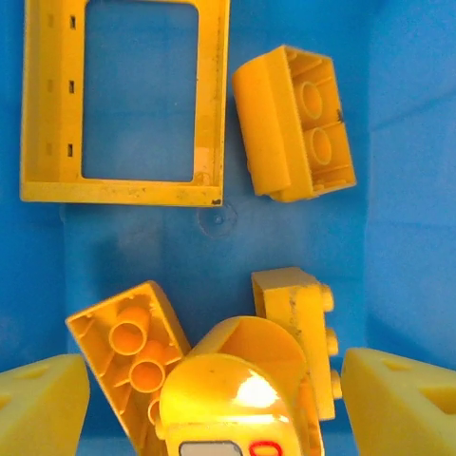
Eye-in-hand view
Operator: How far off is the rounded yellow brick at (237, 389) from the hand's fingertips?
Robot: My estimate: 0.4in.
